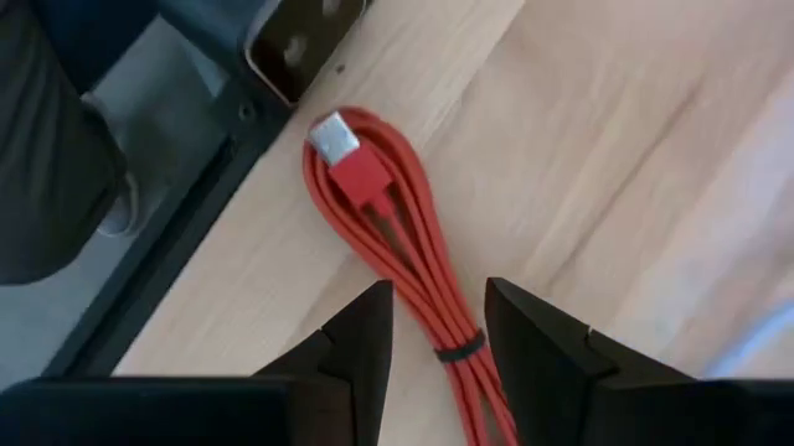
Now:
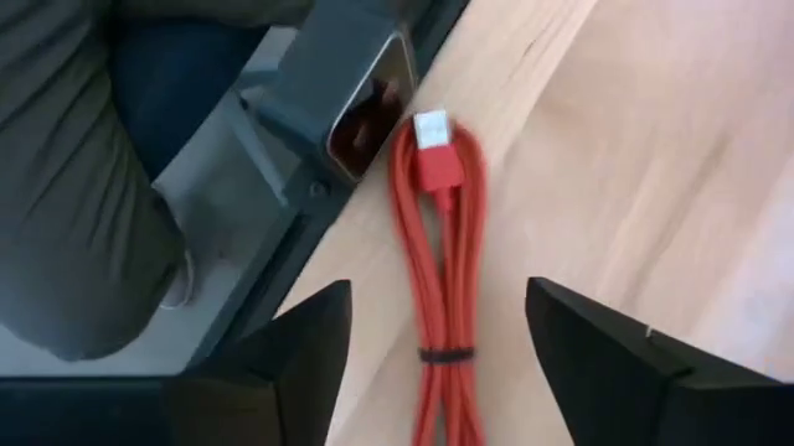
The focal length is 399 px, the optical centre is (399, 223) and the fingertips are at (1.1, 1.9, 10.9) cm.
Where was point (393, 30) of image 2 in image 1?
out of view
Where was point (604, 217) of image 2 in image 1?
[558, 170]
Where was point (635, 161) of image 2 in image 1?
[599, 110]
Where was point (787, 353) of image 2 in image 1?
[714, 315]
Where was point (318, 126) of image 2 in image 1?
[231, 31]
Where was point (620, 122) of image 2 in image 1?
[590, 64]
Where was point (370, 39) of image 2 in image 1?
out of view
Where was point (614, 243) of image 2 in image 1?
[565, 199]
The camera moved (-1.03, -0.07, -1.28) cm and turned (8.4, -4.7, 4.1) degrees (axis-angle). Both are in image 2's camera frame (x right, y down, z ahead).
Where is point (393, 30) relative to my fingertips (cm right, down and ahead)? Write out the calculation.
In image 1: out of view, so can't triangulate
Depth ≈ 11.4 cm
Right of the camera = (x - centre x) × depth / focal length = (393 - 399) × 11.4 / 399 = -0.2 cm
Down from the camera = (y - centre y) × depth / focal length = (30 - 223) × 11.4 / 399 = -5.5 cm
Offset = (right, down, depth) - fingertips = (-0.2, -5.5, 11.4) - (1.1, 1.9, 10.9) = (-1.3, -7.4, 0.5) cm
Is that point where the fingertips would close? no
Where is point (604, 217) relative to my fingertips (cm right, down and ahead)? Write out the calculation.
In image 1: (558, 170)
Lens distortion: small
With the camera's turn undone = (558, 170) rotated by (-8.4, 4.7, -4.1) degrees = (593, 215)
Disparity in x = 593 - 604 = -11 px
Pixels from centre = 593 - 399 = 194 px
Depth = (focal length × move right - pixels from centre × move ahead) / disparity = (399 × (-1.03) - 194 × (-1.28)) / (-11) = (-410.97 - (-248.32)) / (-11) = -162.65 / (-11) = 14.8 cm
Right of the camera = (x - centre x) × depth / focal length = (604 - 399) × 14.8 / 399 = 7.6 cm
Down from the camera = (y - centre y) × depth / focal length = (217 - 223) × 14.8 / 399 = -0.2 cm
Offset = (right, down, depth) - fingertips = (7.6, -0.2, 14.8) - (1.1, 1.9, 10.9) = (6.5, -2.1, 3.9) cm
Is that point where the fingertips would close? no
